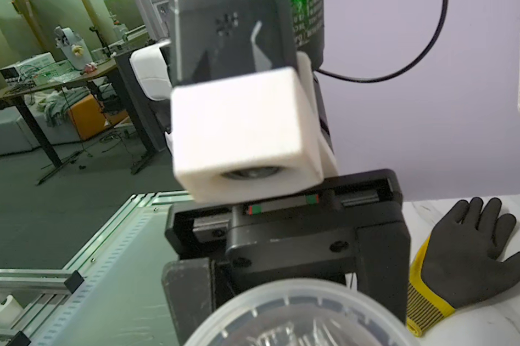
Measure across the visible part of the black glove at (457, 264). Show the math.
True size ≈ 12.1 cm
Edge pixels: (435, 224), (478, 302)
Size in the image = √((478 − 435)² + (302 − 224)²) = 89 px
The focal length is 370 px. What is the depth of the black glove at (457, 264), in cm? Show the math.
Distance from the camera = focal length × true size ÷ size in the image = 370 × 12.1 ÷ 89 = 50.3 cm
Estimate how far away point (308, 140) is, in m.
0.082
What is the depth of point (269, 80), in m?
0.079
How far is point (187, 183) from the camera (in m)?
0.085
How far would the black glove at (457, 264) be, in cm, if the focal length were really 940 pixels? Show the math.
Distance from the camera = focal length × true size ÷ size in the image = 940 × 12.1 ÷ 89 = 127.8 cm
